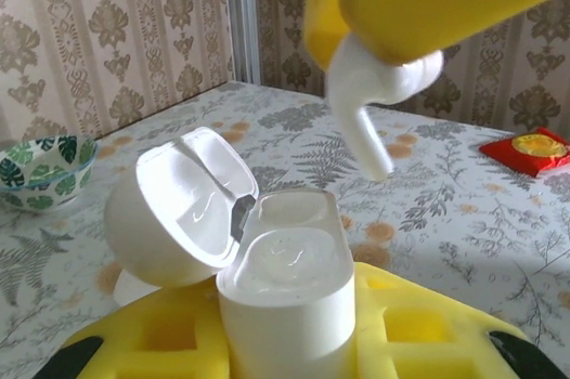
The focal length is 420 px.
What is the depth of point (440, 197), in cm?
46.6
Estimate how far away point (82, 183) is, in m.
0.465
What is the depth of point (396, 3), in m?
0.060
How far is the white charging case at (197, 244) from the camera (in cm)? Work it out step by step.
Physical size ≈ 3.9 cm
Opposite edges: (109, 198), (353, 327)
Apparent size = √((353 − 109)² + (327 − 198)²) = 276 px
Depth = focal length × physical size / apparent size = 420 × 3.9 / 276 = 5.9 cm
